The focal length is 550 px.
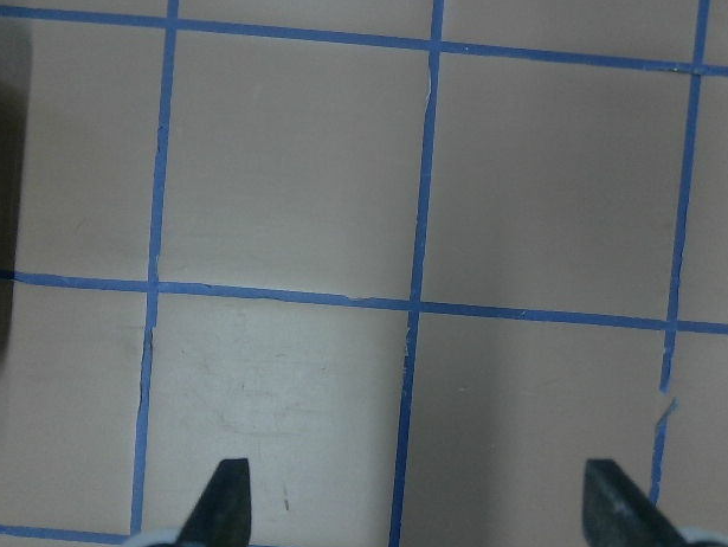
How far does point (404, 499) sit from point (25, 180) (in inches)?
17.93

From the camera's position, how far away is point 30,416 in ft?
1.67

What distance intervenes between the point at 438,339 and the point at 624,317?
0.17 m

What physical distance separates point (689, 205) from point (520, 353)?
0.21 meters

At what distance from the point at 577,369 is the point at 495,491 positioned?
13.8 cm

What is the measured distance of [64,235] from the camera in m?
0.50

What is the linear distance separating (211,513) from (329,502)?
1.401 ft

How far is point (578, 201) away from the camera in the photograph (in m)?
0.51

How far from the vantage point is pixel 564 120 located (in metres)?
0.51

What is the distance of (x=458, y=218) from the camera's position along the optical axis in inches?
19.96

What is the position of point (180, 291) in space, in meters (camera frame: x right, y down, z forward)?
(-0.169, 0.017, 0.507)

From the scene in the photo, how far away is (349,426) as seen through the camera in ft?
1.68

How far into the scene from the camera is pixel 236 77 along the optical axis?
50.2 cm

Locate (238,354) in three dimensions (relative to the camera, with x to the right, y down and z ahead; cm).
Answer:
(-11.6, 7.5, 50.9)

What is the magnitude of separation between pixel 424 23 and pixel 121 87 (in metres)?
0.28

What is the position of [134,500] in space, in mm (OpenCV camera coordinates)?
(-213, 211, 511)

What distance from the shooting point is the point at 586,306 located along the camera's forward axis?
510mm

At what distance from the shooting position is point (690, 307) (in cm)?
51.1
